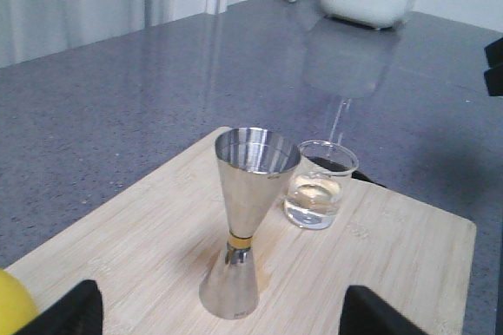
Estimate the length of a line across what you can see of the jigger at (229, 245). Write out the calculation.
Real span ≈ 12.2 cm
Endpoints: (210, 311), (264, 129)
Span in the image = √((264 − 210)² + (311 − 129)²) = 190 px
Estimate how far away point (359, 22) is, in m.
1.007
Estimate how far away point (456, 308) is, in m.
0.308
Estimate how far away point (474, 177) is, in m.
0.506
